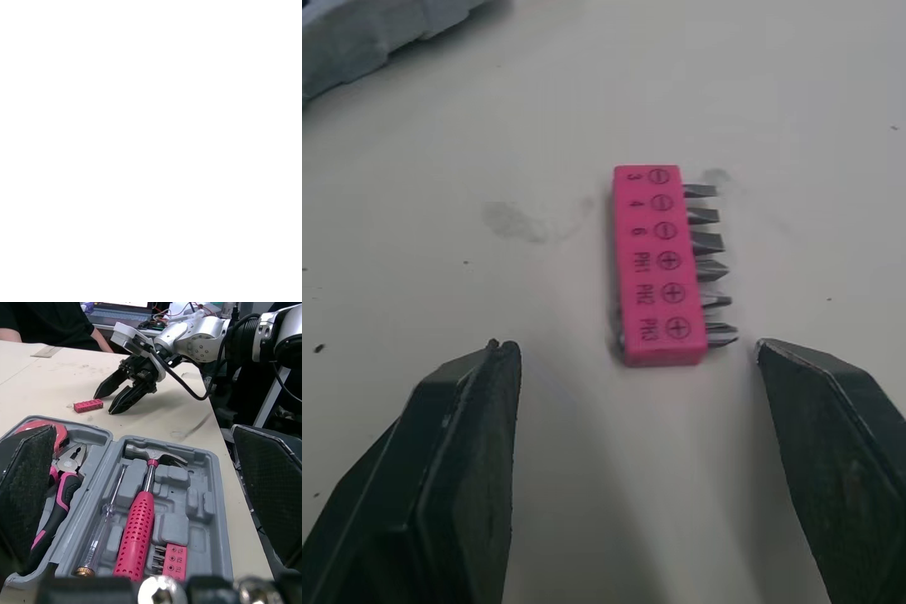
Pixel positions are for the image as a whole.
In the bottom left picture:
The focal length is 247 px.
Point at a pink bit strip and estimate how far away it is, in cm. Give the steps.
Location: (173, 559)
Opposite edges: (164, 560), (186, 563)
Apparent size = sqrt((186 - 164)**2 + (563 - 560)**2) = 22 px
True size ~ 1.6 cm
Depth = focal length * true size / apparent size = 247 * 1.6 / 22 = 18.0 cm
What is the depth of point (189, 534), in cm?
19.8
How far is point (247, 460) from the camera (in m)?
0.09
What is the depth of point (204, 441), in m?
0.35
